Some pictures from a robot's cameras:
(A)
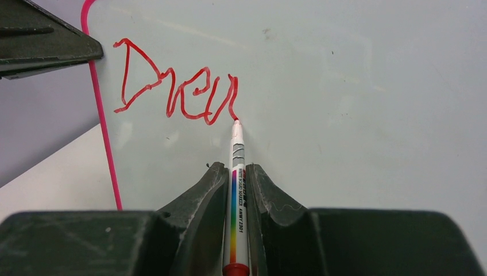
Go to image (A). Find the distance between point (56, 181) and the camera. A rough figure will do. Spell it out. seventeen inches
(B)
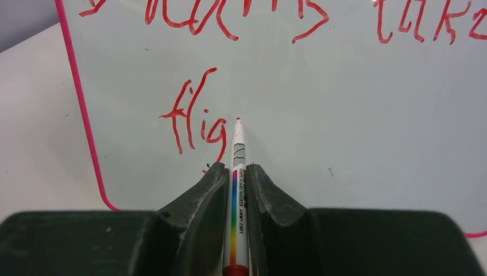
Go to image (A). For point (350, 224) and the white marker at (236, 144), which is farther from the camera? the white marker at (236, 144)
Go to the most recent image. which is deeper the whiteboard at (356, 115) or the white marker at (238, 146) the whiteboard
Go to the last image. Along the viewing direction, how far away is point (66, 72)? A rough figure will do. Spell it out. sixteen inches
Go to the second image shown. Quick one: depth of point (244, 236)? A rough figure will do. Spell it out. four inches
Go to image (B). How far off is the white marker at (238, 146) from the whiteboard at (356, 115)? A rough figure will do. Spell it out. five inches
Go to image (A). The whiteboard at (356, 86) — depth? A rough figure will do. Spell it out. seven inches
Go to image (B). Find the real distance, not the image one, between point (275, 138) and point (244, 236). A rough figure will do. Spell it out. five inches
